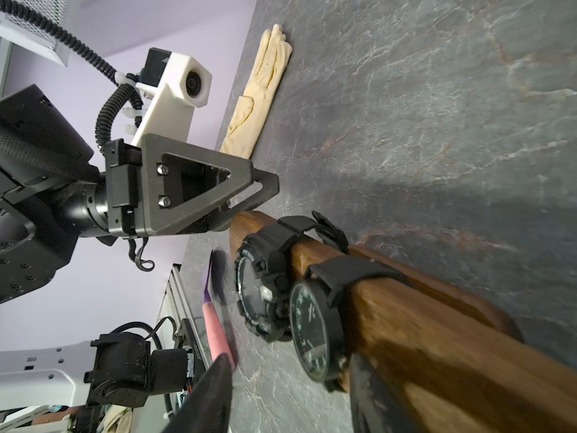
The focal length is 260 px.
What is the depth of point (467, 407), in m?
0.071
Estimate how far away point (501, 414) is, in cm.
6.5
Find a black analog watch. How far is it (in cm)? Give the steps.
Pixel: (318, 296)
Edge pixels: (298, 358), (370, 260)
Apparent size = √((370 - 298)² + (358 - 260)²) = 122 px
True size ≈ 5.4 cm
Distance = focal length · true size / apparent size = 260 · 5.4 / 122 = 11.5 cm
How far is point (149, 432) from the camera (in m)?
0.578
